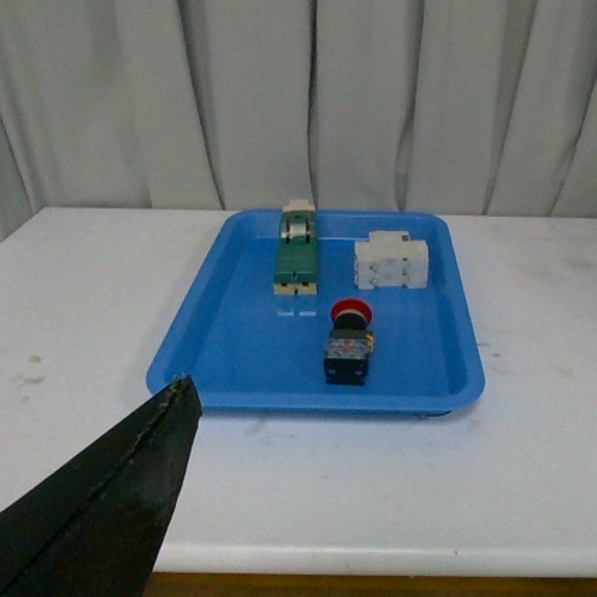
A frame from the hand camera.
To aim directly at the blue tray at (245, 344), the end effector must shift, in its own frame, down.
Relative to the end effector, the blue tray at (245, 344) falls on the left.
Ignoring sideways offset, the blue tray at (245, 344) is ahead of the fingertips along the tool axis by 334 millimeters.
